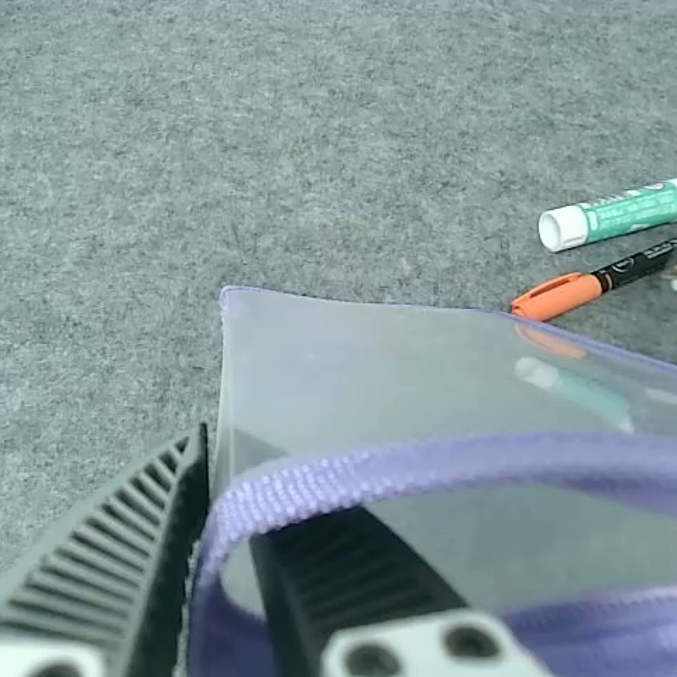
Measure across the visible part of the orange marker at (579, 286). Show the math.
Physical size ~ 8.2 cm
Opposite edges: (513, 313), (672, 250)
Size in pixels = sqrt((672 - 513)**2 + (313 - 250)**2) = 171 px
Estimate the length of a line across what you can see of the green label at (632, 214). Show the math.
Physical size ~ 1.8 cm
Opposite edges: (626, 192), (636, 229)
Size in pixels = sqrt((636 - 626)**2 + (229 - 192)**2) = 38 px
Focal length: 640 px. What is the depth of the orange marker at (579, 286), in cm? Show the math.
Distance from the camera = focal length * physical size / size in pixels = 640 * 8.2 / 171 = 30.7 cm
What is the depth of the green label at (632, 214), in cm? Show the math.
Distance from the camera = focal length * physical size / size in pixels = 640 * 1.8 / 38 = 30.3 cm
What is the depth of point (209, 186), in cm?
33.6
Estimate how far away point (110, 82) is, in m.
0.371
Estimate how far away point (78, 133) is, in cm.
35.7
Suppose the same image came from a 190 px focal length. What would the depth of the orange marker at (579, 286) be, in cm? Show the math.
Distance from the camera = focal length * physical size / size in pixels = 190 * 8.2 / 171 = 9.1 cm
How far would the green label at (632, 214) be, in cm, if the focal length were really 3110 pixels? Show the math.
Distance from the camera = focal length * physical size / size in pixels = 3110 * 1.8 / 38 = 147.3 cm
